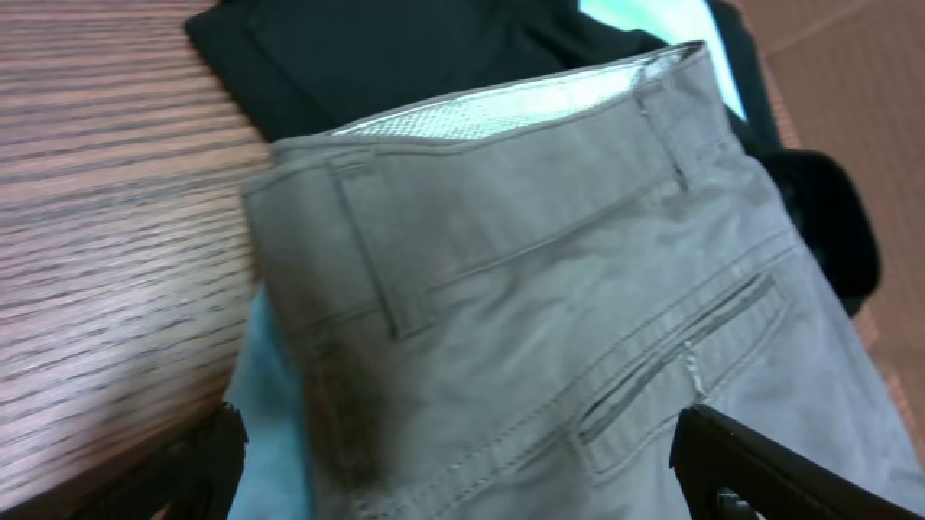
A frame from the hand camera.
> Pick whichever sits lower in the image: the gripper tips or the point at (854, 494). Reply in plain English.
In the image, the point at (854, 494) appears lower than the gripper tips.
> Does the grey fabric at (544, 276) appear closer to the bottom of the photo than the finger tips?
No.
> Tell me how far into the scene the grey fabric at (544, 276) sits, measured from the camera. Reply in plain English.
Judging by eye, the grey fabric at (544, 276) is 142 mm from the camera.
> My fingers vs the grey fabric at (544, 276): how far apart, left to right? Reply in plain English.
The side-to-side move that centers the gripper on the grey fabric at (544, 276) is 26 mm to the right.
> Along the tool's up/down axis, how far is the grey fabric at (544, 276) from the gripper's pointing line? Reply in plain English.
The TCP, moving up or down in the tool frame to center on the grey fabric at (544, 276), needs to go 7 mm up.
